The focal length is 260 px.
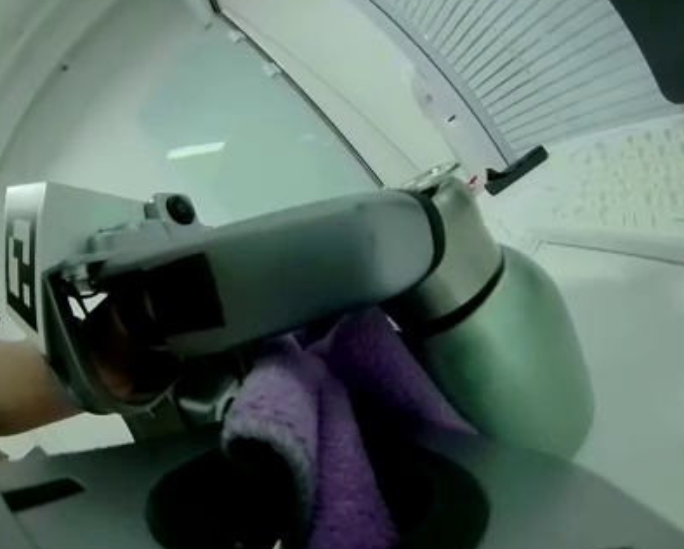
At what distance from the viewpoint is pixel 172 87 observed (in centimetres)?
129.4

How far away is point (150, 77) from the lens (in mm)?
1265

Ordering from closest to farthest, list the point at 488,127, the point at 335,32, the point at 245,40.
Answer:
the point at 488,127, the point at 245,40, the point at 335,32

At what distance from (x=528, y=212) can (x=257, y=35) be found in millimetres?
1937

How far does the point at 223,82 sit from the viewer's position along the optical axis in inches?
51.08

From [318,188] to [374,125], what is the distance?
674mm

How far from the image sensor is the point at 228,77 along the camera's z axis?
1288mm

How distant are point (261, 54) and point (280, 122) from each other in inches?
18.03

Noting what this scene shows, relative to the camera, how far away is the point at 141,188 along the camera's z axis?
1.467 meters

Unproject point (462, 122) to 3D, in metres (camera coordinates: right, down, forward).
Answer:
(0.286, -0.352, 0.542)

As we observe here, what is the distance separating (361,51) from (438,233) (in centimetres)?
219.6

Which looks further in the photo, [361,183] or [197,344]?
[361,183]

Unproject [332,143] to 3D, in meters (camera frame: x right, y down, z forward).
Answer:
(-0.047, -0.751, 1.413)

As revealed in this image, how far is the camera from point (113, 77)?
1247 millimetres

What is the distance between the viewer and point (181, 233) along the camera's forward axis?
0.116 metres

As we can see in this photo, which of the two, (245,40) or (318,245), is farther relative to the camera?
(245,40)

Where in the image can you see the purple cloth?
[325, 435]

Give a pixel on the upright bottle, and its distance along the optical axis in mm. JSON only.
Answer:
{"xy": [518, 343], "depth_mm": 85}

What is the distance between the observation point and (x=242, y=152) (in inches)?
56.26
